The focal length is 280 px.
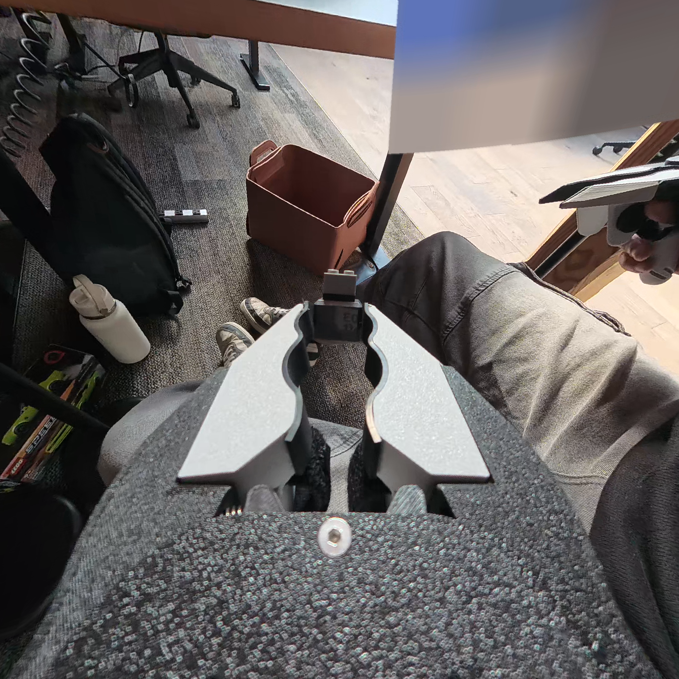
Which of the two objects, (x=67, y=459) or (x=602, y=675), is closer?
(x=602, y=675)

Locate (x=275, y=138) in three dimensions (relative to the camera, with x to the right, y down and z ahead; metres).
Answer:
(-0.367, -1.154, 1.638)

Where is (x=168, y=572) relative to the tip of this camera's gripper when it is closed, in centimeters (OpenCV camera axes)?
(-2.7, 5.2, -10.7)

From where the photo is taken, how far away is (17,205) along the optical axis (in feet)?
2.100

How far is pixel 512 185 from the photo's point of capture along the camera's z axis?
189.0 cm

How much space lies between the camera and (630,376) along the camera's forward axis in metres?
0.266

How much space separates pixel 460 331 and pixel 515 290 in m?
0.081

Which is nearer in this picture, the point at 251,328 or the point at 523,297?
the point at 523,297

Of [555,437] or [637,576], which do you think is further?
[555,437]

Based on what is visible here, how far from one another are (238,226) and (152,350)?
63.1 cm

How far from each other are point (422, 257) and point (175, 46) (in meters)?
2.923

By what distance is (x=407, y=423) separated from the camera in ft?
0.248

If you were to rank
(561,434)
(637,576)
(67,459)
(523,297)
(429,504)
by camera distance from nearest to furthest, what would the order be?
1. (429,504)
2. (637,576)
3. (561,434)
4. (523,297)
5. (67,459)

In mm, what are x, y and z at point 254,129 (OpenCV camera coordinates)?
(-495, -1218, 1653)

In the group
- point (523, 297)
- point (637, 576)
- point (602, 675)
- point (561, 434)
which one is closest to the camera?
point (602, 675)

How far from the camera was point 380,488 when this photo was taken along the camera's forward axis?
0.105m

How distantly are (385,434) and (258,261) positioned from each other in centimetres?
113.4

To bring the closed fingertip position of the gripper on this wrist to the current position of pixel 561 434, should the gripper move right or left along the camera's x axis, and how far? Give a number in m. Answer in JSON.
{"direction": "right", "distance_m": 0.215}

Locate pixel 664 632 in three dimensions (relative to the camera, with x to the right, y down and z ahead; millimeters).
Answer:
(214, 193, 188)

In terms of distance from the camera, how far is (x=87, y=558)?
0.165ft

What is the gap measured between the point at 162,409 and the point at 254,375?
0.983 ft

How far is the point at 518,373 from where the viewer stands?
308mm

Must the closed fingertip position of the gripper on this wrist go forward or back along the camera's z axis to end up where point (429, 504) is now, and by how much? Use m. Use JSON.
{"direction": "back", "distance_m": 0.087}

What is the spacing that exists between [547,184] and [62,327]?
278.0 cm

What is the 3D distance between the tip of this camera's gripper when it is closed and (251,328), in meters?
0.839

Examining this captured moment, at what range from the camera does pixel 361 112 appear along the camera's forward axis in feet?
6.781

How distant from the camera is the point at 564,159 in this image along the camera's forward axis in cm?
236.5
